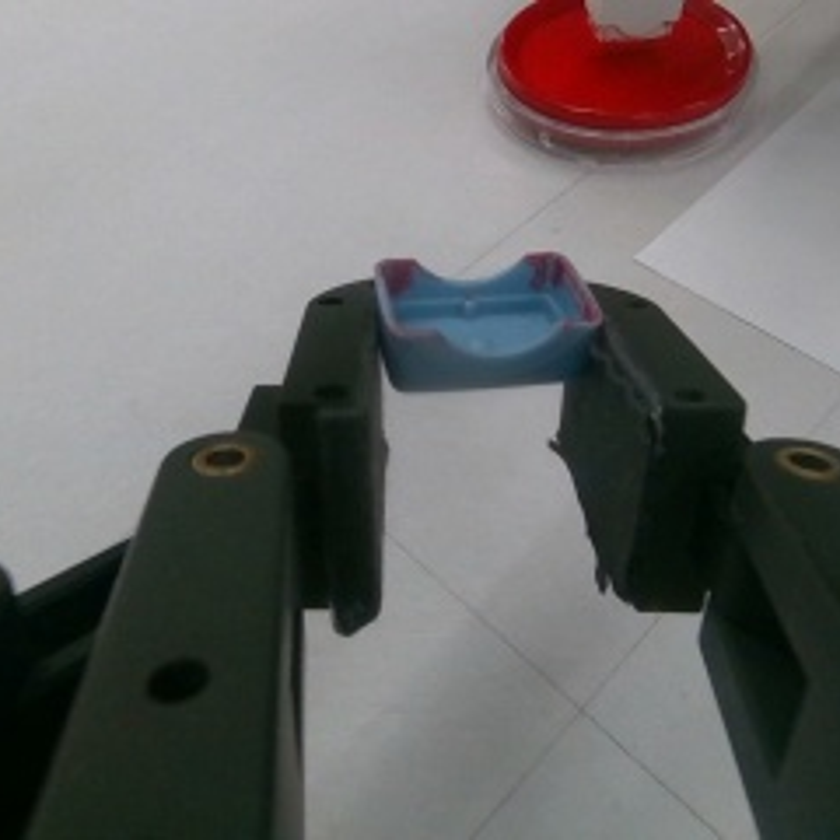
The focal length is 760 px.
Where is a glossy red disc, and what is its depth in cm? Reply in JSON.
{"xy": [617, 85], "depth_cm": 22.2}
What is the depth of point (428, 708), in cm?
13.8
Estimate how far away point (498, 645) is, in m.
0.144
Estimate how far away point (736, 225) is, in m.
0.203
